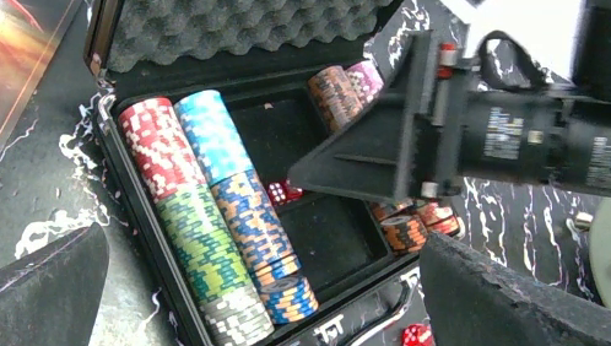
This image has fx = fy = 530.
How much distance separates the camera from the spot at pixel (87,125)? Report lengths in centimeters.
37.3 cm

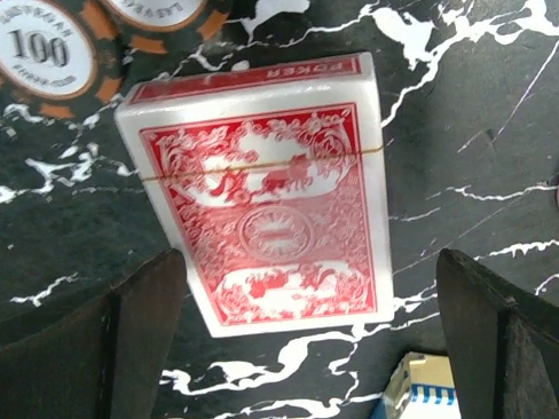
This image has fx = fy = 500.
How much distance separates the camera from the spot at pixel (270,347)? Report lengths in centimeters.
21.3 cm

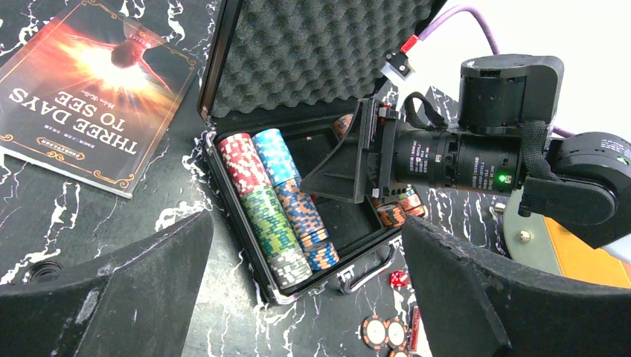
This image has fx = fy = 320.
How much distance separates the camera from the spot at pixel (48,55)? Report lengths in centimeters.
32.3 cm

